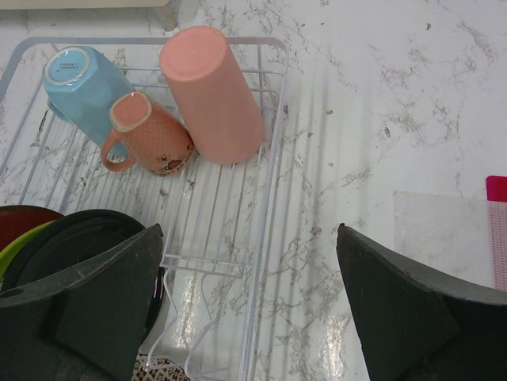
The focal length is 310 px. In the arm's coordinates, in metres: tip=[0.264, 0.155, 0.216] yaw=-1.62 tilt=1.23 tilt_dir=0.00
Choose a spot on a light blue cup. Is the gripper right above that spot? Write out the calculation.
Light blue cup: pixel (83, 83)
Going straight down, the gripper lands at: (278, 276)
Error right in the image ≈ -0.169 m
Error up in the image ≈ 0.167 m
Image right, in the arm's axes = (cos(yaw), sin(yaw)) = (cos(-1.62), sin(-1.62)) = (-0.049, -0.999)
Image up, in the arm's axes = (-sin(yaw), cos(yaw)) = (0.999, -0.049)
Move = error right · image right + error up · image up = -0.169 · (-0.049, -0.999) + 0.167 · (0.999, -0.049) = (0.175, 0.161) m
New position = tip + move = (0.264, 0.155) + (0.175, 0.161) = (0.439, 0.316) m
Length of the move = √(0.175² + 0.161²) = 0.238 m
Lined up (within 0.02 m)? 0.238 ≥ 0.02, so no
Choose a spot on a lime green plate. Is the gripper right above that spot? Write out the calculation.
Lime green plate: pixel (25, 237)
Going straight down, the gripper lands at: (278, 276)
Error right in the image ≈ -0.200 m
Error up in the image ≈ 0.022 m
Image right, in the arm's axes = (cos(yaw), sin(yaw)) = (cos(-1.62), sin(-1.62)) = (-0.049, -0.999)
Image up, in the arm's axes = (-sin(yaw), cos(yaw)) = (0.999, -0.049)
Move = error right · image right + error up · image up = -0.200 · (-0.049, -0.999) + 0.022 · (0.999, -0.049) = (0.032, 0.199) m
New position = tip + move = (0.264, 0.155) + (0.032, 0.199) = (0.296, 0.354) m
Length of the move = √(0.032² + 0.199²) = 0.202 m
Lined up (within 0.02 m)? 0.202 ≥ 0.02, so no
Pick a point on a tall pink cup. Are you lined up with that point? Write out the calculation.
Tall pink cup: pixel (219, 109)
Going straight down, the gripper lands at: (278, 276)
Error right in the image ≈ -0.040 m
Error up in the image ≈ 0.134 m
Image right, in the arm's axes = (cos(yaw), sin(yaw)) = (cos(-1.62), sin(-1.62)) = (-0.049, -0.999)
Image up, in the arm's axes = (-sin(yaw), cos(yaw)) = (0.999, -0.049)
Move = error right · image right + error up · image up = -0.040 · (-0.049, -0.999) + 0.134 · (0.999, -0.049) = (0.136, 0.033) m
New position = tip + move = (0.264, 0.155) + (0.136, 0.033) = (0.400, 0.188) m
Length of the move = √(0.136² + 0.033²) = 0.140 m
Lined up (within 0.02 m)? 0.140 ≥ 0.02, so no
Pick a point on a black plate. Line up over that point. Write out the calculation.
Black plate: pixel (80, 236)
Going straight down, the gripper lands at: (278, 276)
Error right in the image ≈ -0.162 m
Error up in the image ≈ 0.026 m
Image right, in the arm's axes = (cos(yaw), sin(yaw)) = (cos(-1.62), sin(-1.62)) = (-0.049, -0.999)
Image up, in the arm's axes = (-sin(yaw), cos(yaw)) = (0.999, -0.049)
Move = error right · image right + error up · image up = -0.162 · (-0.049, -0.999) + 0.026 · (0.999, -0.049) = (0.034, 0.161) m
New position = tip + move = (0.264, 0.155) + (0.034, 0.161) = (0.298, 0.316) m
Length of the move = √(0.034² + 0.161²) = 0.165 m
Lined up before the move (within 0.02 m)? 0.165 ≥ 0.02, so no
